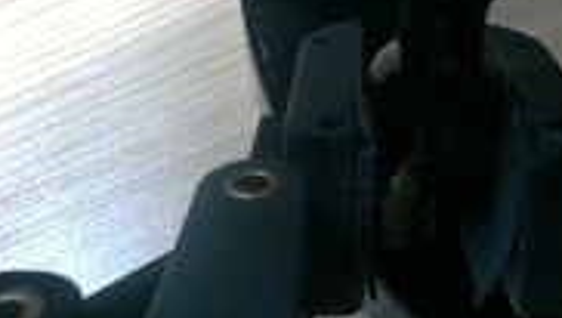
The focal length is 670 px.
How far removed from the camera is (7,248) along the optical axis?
0.132 metres

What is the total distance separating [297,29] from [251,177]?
56 millimetres

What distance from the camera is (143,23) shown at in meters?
0.157

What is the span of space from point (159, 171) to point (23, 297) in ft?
0.231

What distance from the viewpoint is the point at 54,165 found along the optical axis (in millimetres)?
140

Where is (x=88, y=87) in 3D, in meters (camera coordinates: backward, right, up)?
(-0.149, -0.041, 0.015)

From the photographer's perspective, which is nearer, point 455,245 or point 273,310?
point 273,310

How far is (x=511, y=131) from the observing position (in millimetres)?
83

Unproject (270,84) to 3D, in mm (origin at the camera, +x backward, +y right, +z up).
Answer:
(-125, -2, 14)

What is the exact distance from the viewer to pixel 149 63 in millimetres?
151

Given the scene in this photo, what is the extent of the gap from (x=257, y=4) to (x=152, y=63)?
0.031 metres

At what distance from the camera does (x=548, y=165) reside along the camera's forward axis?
0.076m

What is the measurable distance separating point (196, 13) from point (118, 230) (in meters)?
0.054

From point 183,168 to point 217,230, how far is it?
0.067m

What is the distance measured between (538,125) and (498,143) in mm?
11

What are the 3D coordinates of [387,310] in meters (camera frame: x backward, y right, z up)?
(-0.098, 0.016, -0.022)

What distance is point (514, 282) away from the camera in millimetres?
84

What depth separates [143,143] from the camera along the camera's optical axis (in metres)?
0.140

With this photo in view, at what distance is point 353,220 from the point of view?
8.3 centimetres
